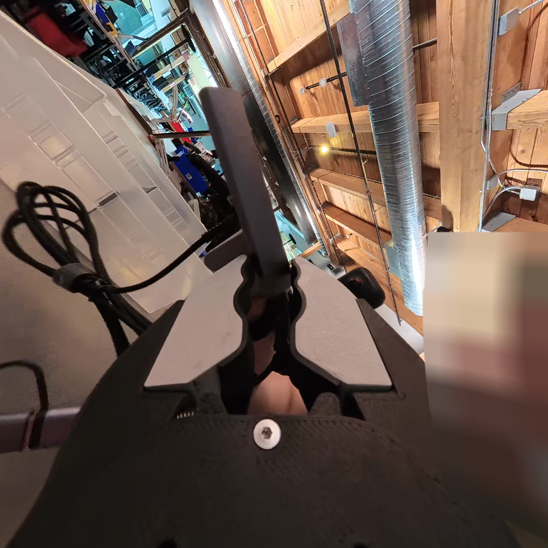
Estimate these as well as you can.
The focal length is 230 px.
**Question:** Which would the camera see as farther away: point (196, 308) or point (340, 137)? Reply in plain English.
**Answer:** Point (340, 137).

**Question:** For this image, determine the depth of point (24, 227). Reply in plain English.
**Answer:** 0.21 meters.

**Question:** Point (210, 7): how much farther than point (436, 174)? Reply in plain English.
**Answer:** Looks like 1.34 meters.

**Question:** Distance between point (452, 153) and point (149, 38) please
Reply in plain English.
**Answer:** Best guess: 5.95 meters.

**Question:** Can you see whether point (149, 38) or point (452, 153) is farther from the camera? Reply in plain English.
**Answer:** Point (149, 38).

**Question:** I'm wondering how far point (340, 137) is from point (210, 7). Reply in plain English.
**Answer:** Around 3.57 meters, point to point.

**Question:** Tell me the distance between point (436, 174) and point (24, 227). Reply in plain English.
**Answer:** Around 4.05 meters.

